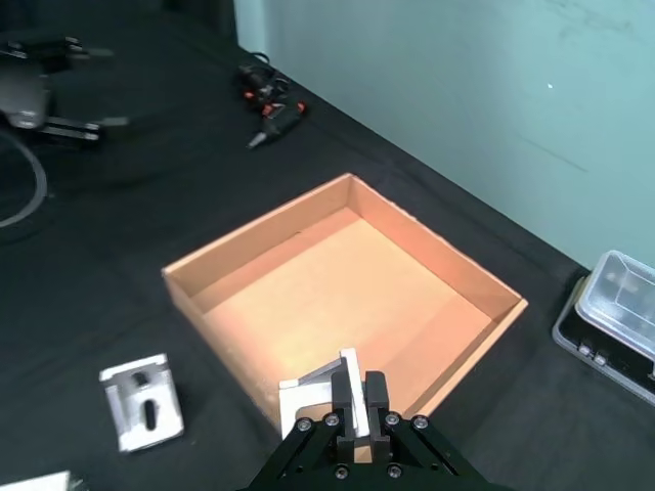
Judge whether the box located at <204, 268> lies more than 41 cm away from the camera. Nope.
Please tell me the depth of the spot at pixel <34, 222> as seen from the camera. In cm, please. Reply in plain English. Along the camera's viewing axis, the spot at pixel <34, 222> is 37 cm out.
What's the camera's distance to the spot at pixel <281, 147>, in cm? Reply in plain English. In this image, the depth of the spot at pixel <281, 147> is roughly 49 cm.
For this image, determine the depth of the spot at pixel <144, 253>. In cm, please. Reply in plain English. The spot at pixel <144, 253> has a depth from the camera of 36 cm.
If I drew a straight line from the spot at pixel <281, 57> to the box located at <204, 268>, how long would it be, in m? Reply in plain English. Measured in 3D, the distance from the spot at pixel <281, 57> to the box located at <204, 268> is 0.88 m.
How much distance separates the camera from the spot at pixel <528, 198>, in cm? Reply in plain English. The spot at pixel <528, 198> lies at roughly 71 cm from the camera.
